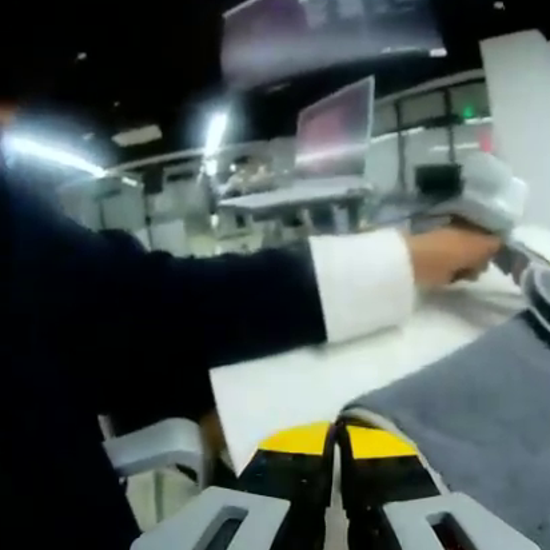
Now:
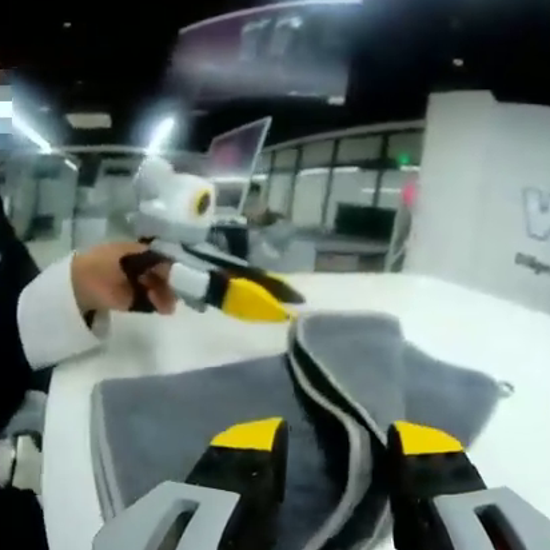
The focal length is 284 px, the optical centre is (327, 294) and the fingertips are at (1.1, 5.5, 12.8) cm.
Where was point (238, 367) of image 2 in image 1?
[500, 340]
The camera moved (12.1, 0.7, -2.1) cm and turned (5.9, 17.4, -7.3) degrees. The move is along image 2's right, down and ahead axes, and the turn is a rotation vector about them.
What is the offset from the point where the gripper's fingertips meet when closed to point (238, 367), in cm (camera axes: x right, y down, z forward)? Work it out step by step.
Same point in image 1: (500, 340)
Lens distortion: too large to triangulate
Depth: about 22.4 cm
Right of the camera: about -7.5 cm
Down from the camera: about 6.2 cm
Offset = (right, down, depth) - fingertips = (-7.5, 6.2, 22.4) - (1.1, 5.5, 12.8) = (-8.6, 0.7, 9.6) cm
If I closed now, would that point be between the fingertips? no
